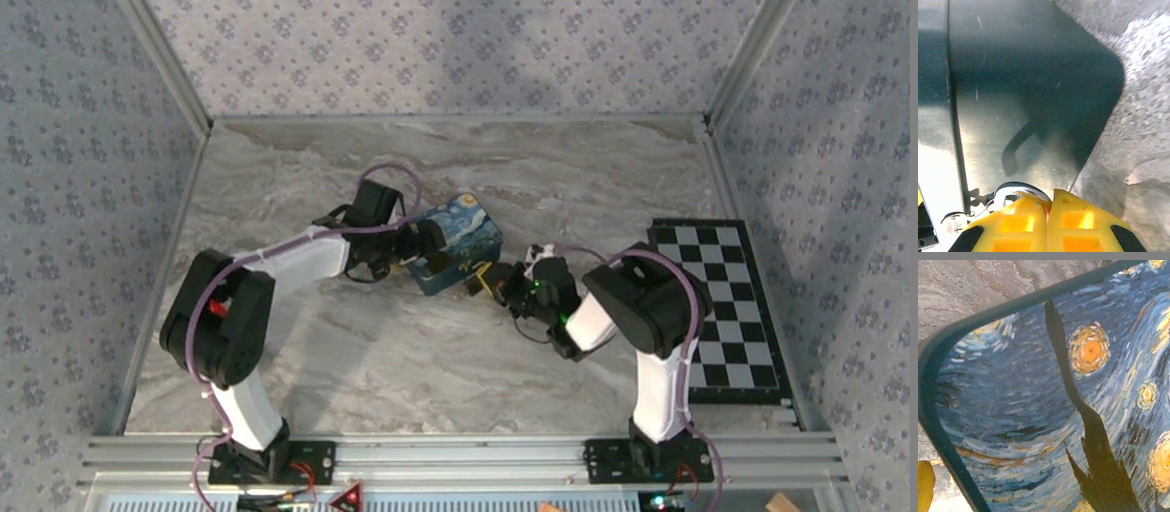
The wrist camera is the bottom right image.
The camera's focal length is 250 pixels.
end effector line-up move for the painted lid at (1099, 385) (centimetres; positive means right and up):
(+1.2, +4.1)
